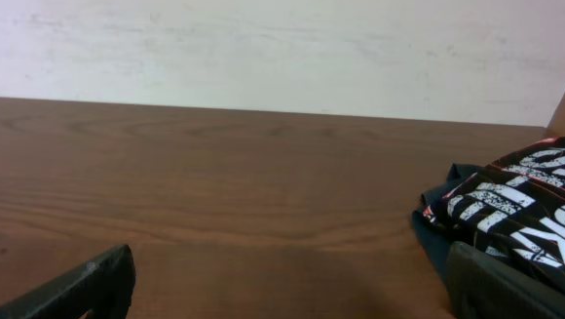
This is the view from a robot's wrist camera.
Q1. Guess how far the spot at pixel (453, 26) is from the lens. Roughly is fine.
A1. 21 inches

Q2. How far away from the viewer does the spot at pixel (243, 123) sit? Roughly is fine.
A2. 23 inches

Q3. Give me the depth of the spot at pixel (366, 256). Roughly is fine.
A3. 13 inches

